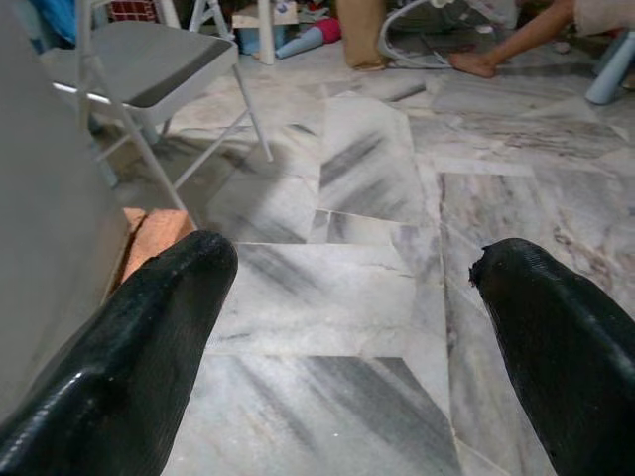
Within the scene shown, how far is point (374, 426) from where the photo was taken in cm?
77.9

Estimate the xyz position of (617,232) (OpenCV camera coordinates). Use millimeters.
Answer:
(823, 1, 1103)

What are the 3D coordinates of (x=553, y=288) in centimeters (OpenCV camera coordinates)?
(4.4, 1.1, 7.5)

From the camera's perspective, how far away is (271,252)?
106.5cm

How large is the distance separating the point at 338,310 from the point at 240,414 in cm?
30.6

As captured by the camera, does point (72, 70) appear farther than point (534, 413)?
Yes

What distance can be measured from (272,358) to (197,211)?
1.679ft

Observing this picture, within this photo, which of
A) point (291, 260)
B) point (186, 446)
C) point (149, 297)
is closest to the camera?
point (149, 297)

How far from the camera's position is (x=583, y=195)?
1202 millimetres

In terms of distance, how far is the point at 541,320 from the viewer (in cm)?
7.7

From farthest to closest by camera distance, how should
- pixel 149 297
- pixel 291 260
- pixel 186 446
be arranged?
pixel 291 260, pixel 186 446, pixel 149 297

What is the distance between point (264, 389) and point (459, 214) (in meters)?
0.71

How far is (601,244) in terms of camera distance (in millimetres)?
1075

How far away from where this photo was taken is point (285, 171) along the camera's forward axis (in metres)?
1.29

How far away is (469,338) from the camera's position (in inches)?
35.21

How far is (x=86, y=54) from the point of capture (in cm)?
74.1

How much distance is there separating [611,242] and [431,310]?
22.21 inches

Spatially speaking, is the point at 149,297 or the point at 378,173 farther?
the point at 378,173

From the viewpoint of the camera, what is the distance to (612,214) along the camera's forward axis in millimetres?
1150

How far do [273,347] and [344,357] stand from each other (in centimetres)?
15.8

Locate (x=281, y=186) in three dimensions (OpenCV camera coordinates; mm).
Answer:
(-112, -139, 1236)

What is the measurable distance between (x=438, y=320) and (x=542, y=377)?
896 millimetres

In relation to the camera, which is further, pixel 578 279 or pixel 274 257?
pixel 274 257
